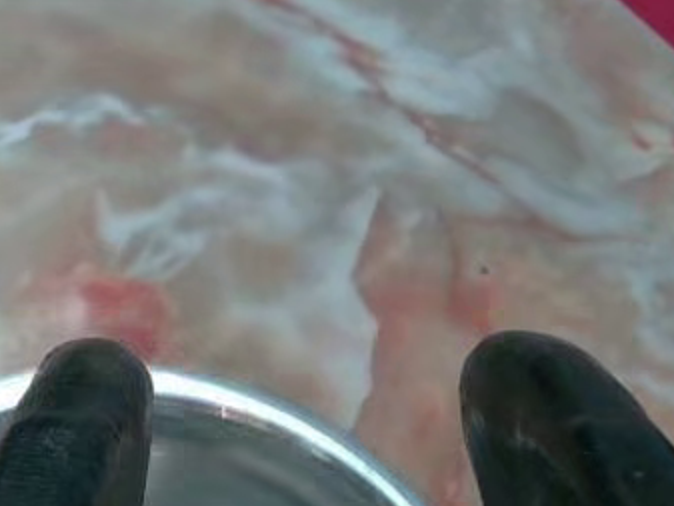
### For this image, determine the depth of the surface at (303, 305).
approx. 0.266m

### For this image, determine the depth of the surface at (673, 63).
approx. 0.448m

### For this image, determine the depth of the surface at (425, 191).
approx. 0.325m

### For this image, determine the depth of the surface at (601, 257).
approx. 0.319m

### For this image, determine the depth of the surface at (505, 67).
approx. 0.410m

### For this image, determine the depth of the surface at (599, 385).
approx. 0.088m

